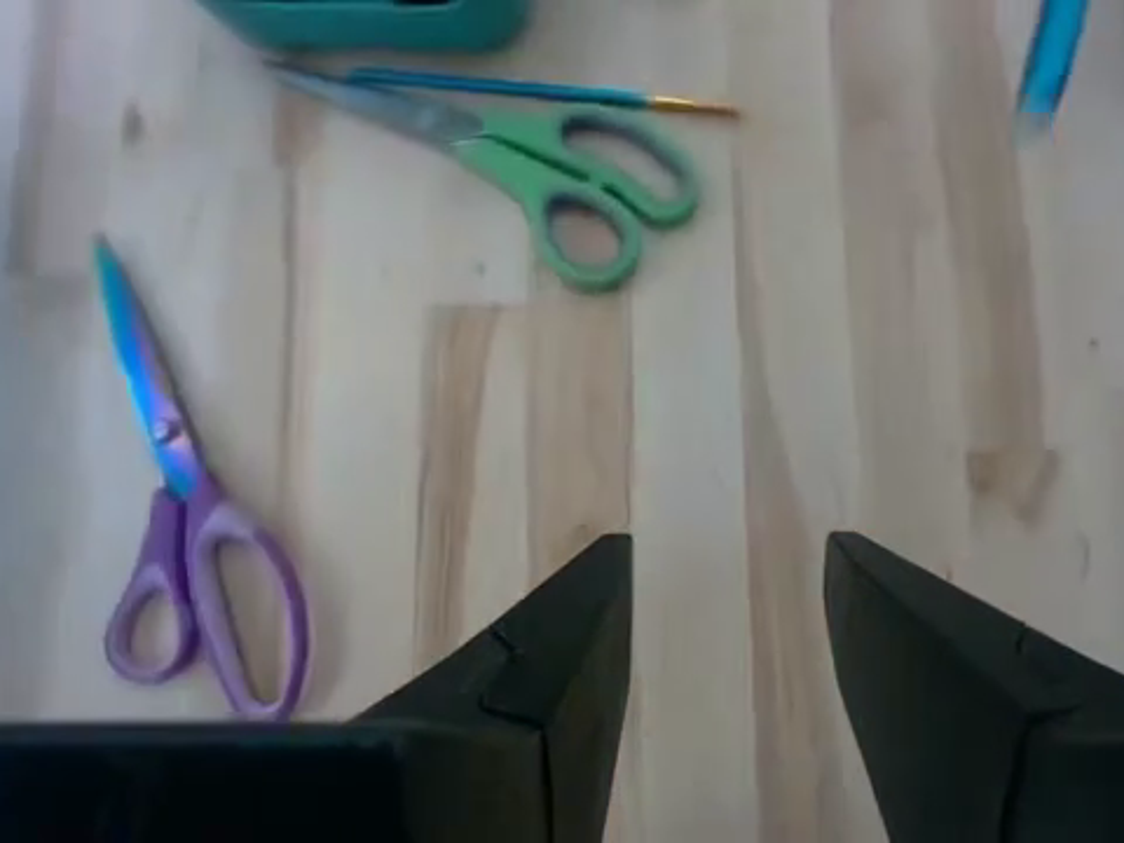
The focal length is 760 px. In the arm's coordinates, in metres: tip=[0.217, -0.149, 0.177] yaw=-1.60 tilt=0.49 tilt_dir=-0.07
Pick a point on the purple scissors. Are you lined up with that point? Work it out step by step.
Purple scissors: at (200, 523)
Spot straight below the gripper: (679, 546)
Gap right in the image ≈ -0.185 m
Gap up in the image ≈ 0.009 m
Image right, in the arm's axes = (cos(yaw), sin(yaw)) = (cos(-1.60), sin(-1.60)) = (-0.029, -1.000)
Image up, in the arm's axes = (-sin(yaw), cos(yaw)) = (1.000, -0.029)
Move = gap right × image right + gap up × image up = -0.185 × (-0.029, -1.000) + 0.009 × (1.000, -0.029) = (0.014, 0.185) m
New position = tip + move = (0.217, -0.149) + (0.014, 0.185) = (0.231, 0.036) m
Distance to move = √(0.014² + 0.185²) = 0.186 m
Lined up (within 0.02 m)? 0.186 ≥ 0.02, so no
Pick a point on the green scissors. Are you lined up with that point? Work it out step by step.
Green scissors: at (506, 144)
Spot straight below the gripper: (679, 546)
Gap right in the image ≈ -0.072 m
Gap up in the image ≈ 0.168 m
Image right, in the arm's axes = (cos(yaw), sin(yaw)) = (cos(-1.60), sin(-1.60)) = (-0.029, -1.000)
Image up, in the arm's axes = (-sin(yaw), cos(yaw)) = (1.000, -0.029)
Move = gap right × image right + gap up × image up = -0.072 × (-0.029, -1.000) + 0.168 × (1.000, -0.029) = (0.170, 0.067) m
New position = tip + move = (0.217, -0.149) + (0.170, 0.067) = (0.387, -0.082) m
Distance to move = √(0.170² + 0.067²) = 0.183 m
Lined up (within 0.02 m)? 0.183 ≥ 0.02, so no
